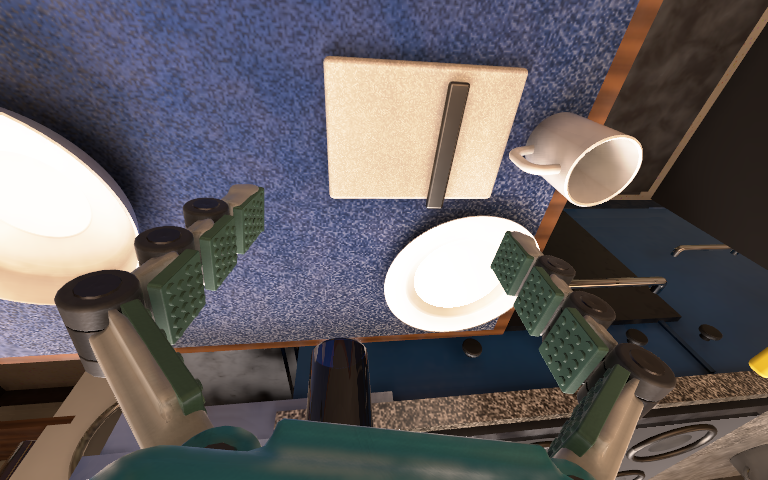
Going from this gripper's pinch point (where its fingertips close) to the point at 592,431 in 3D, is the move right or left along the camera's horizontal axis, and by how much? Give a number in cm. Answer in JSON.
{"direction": "right", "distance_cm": 4.4}

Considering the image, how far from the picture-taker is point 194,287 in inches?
3.62

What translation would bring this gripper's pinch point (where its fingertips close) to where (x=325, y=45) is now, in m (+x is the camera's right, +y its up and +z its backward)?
(-0.059, 0.188, -0.154)

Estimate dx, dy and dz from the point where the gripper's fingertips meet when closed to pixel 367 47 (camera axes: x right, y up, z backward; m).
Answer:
(-0.018, 0.189, -0.159)

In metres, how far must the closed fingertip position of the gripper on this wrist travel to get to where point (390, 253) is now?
0.326

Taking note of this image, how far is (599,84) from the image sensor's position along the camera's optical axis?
357mm

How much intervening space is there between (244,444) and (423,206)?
39.6 centimetres

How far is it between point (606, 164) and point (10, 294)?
0.738 metres

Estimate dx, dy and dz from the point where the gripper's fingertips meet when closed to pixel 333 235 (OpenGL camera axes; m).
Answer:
(-0.074, 0.001, -0.292)

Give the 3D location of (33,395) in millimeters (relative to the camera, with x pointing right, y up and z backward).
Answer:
(-2016, -895, -1756)

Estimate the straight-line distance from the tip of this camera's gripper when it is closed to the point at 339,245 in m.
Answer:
0.312

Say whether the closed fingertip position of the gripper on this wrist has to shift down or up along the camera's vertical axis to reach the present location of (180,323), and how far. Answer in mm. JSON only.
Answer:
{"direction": "down", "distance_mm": 29}

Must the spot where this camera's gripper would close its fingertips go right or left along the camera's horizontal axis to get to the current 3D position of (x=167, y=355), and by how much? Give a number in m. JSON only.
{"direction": "left", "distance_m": 0.044}

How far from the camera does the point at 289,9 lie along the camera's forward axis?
28.3 centimetres

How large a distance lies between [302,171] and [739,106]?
0.857m

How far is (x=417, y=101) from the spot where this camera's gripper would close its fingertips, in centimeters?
23.8

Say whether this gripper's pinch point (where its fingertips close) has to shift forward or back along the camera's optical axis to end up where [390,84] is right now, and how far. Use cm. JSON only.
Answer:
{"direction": "forward", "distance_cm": 17.1}

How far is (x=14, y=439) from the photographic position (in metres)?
1.201

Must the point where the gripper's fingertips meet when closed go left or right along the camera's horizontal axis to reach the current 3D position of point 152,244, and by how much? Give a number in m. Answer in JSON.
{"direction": "left", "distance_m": 0.067}

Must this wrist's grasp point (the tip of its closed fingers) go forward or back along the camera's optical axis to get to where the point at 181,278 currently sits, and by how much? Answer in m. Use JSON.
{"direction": "back", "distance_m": 0.065}
